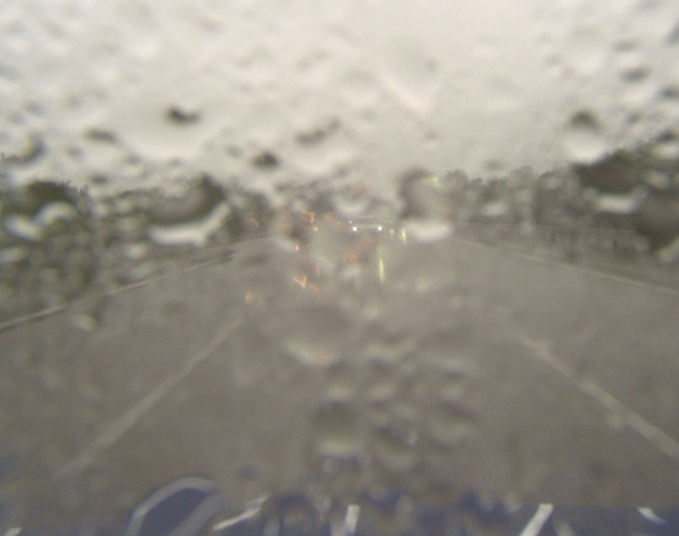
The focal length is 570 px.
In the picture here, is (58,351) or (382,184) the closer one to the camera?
(382,184)

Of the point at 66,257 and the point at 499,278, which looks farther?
the point at 66,257

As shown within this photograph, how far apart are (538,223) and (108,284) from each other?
2196 centimetres

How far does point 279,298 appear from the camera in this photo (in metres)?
11.5

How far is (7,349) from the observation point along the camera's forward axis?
26.7 feet

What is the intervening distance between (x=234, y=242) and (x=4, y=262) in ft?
80.4

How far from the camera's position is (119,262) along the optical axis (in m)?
22.4

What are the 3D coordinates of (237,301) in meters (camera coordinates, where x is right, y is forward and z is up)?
(-2.02, 11.41, -0.64)

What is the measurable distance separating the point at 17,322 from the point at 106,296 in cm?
330

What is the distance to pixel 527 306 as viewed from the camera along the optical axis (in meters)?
9.42

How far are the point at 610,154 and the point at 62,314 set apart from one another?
231ft

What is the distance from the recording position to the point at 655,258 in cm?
1622

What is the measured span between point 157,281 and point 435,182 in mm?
14560

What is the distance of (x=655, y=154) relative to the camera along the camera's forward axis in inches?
2294

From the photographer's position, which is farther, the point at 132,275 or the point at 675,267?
the point at 132,275

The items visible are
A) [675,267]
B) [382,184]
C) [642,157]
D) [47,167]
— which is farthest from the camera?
[642,157]

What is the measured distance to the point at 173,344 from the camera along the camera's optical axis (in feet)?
25.8

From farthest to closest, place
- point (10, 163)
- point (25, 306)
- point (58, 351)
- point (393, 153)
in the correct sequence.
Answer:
point (10, 163)
point (25, 306)
point (58, 351)
point (393, 153)

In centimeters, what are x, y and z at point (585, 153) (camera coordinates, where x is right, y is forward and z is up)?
(3455, 7778, 1623)

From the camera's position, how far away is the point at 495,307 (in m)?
9.77

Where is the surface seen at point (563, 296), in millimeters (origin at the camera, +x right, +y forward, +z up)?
(4026, 10172, -497)

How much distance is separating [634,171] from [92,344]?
6348 cm

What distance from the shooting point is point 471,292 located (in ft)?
38.4
